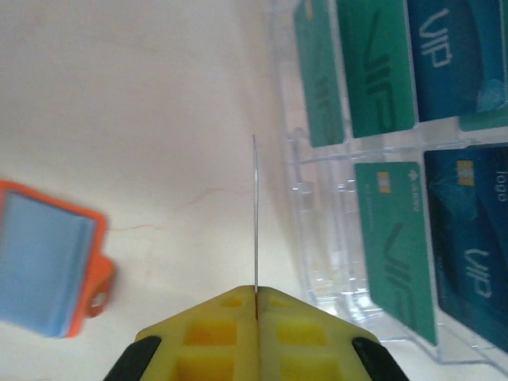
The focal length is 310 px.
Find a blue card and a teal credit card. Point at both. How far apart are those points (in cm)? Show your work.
Blue card: at (468, 178), depth ≈ 13.3 cm
Teal credit card: at (390, 202), depth ≈ 15.7 cm
Difference across the image ≈ 2.6 cm
Depth difference = 15.7 - 13.3 = 2.4 cm
Distance = √(difference across the image² + depth difference²) = √(2.6² + 2.4²) = 3.5 cm
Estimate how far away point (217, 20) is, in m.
0.200
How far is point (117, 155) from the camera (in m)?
0.218
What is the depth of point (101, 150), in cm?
21.8
